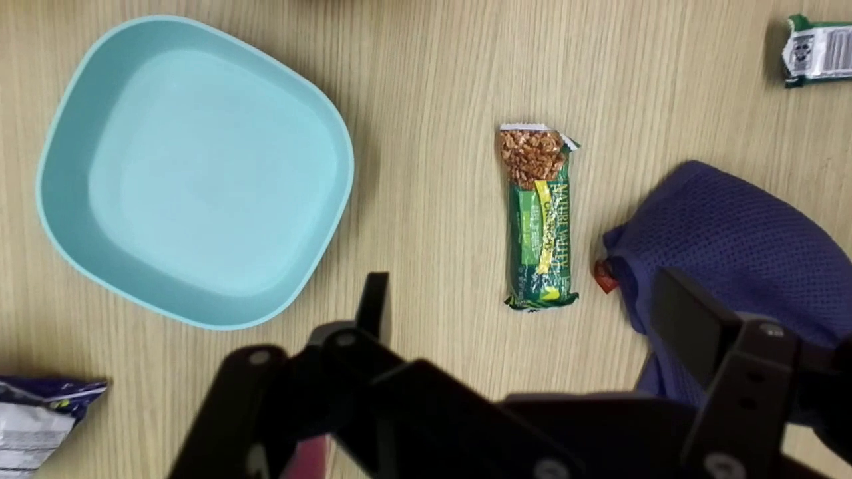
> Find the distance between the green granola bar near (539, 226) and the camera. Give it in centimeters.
~34.2 cm
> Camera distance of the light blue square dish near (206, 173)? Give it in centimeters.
~34.4 cm
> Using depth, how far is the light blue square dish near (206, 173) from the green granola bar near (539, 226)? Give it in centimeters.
~23.8 cm
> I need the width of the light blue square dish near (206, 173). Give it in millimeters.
~185 mm
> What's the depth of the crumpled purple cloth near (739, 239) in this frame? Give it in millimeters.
~312 mm
